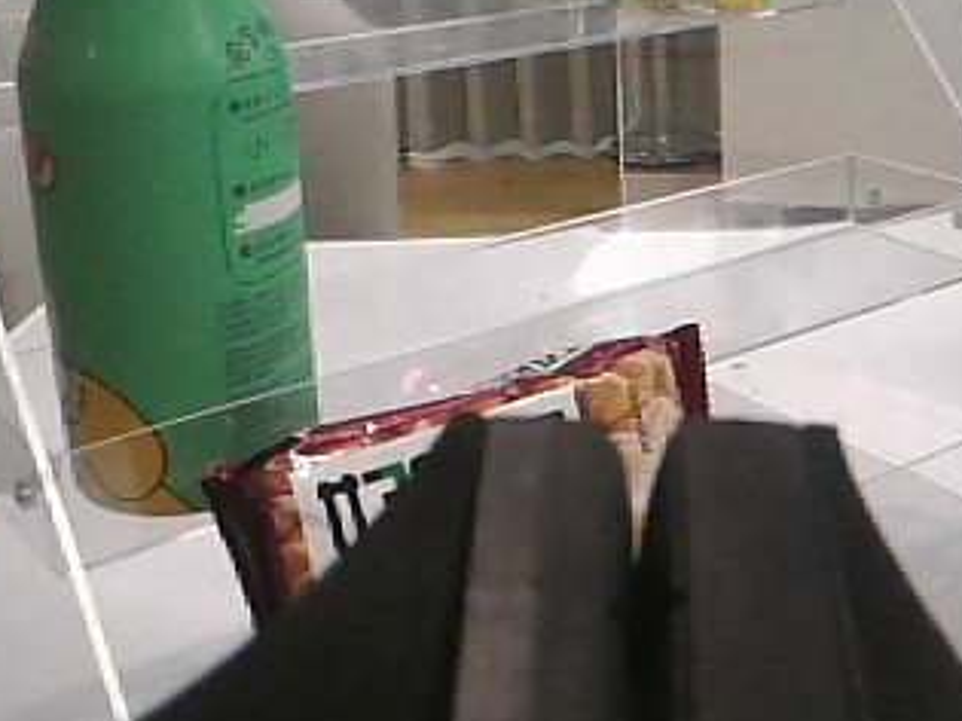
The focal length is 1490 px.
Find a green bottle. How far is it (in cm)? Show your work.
Location: (163, 169)
Endpoints: (23, 104), (287, 78)
Size in the image = sqrt((287 - 23)^2 + (104 - 78)^2) = 265 px
Real size: about 6.2 cm
Depth = focal length * real size / size in the image = 1490 * 6.2 / 265 = 34.9 cm
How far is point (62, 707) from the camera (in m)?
0.48
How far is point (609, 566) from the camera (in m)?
0.10
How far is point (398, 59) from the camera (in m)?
0.46
